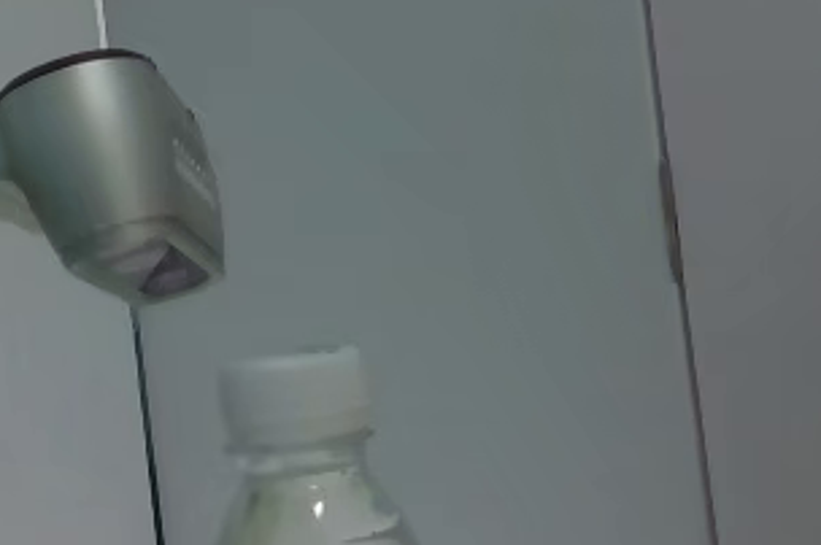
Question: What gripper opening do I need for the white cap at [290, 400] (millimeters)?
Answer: 19mm

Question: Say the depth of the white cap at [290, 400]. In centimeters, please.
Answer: 33.9cm

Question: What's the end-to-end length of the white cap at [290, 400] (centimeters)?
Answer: 3.0cm

